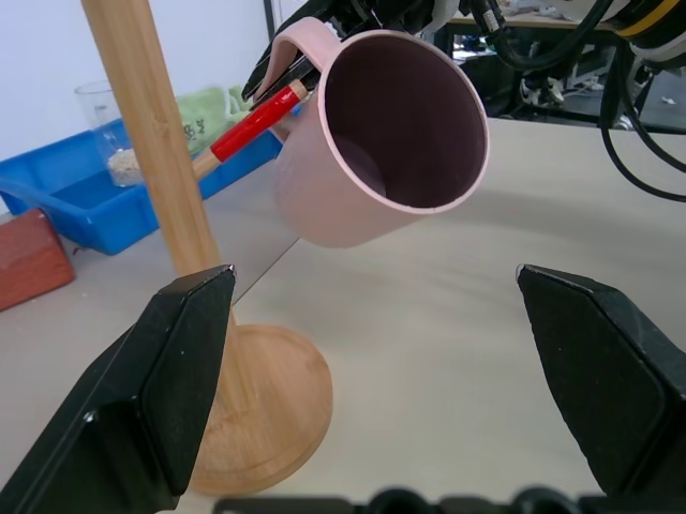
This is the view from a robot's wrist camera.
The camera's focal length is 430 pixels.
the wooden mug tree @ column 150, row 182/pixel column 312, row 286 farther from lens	pixel column 312, row 286
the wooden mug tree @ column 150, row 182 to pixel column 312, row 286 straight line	21.7 cm
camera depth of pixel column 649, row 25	25.7 cm
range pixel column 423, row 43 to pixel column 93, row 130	52.6 cm
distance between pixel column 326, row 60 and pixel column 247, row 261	28.0 cm
